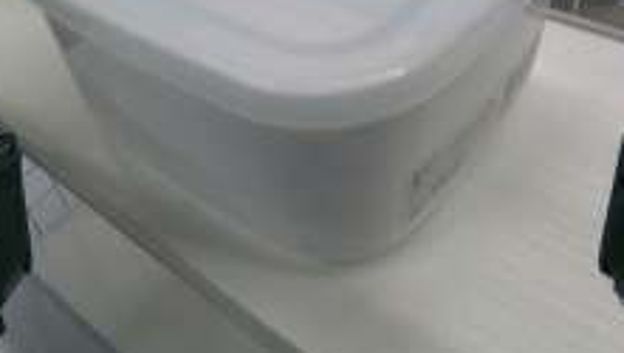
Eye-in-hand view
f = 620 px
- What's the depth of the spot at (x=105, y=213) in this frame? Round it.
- Looks like 0.18m.
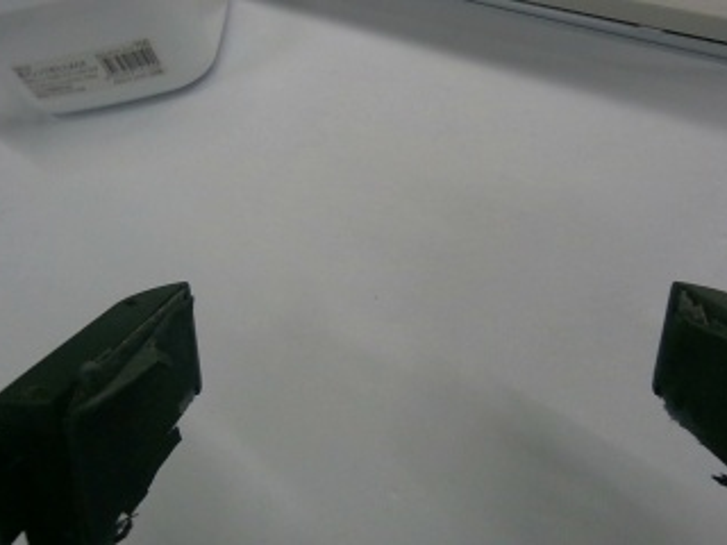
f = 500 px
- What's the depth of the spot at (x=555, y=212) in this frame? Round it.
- Looks like 0.17m.
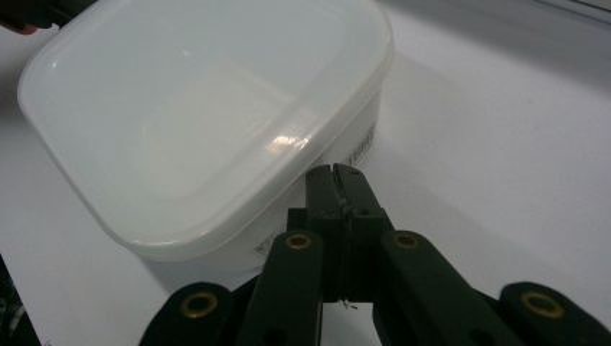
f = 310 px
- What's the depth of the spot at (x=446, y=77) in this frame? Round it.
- Looks like 0.17m.
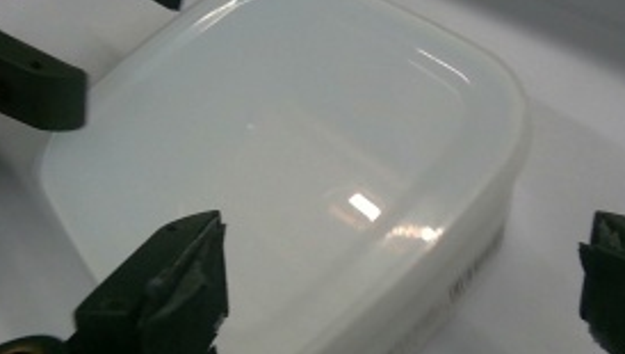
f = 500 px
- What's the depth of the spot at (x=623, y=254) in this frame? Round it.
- Looks like 0.08m.
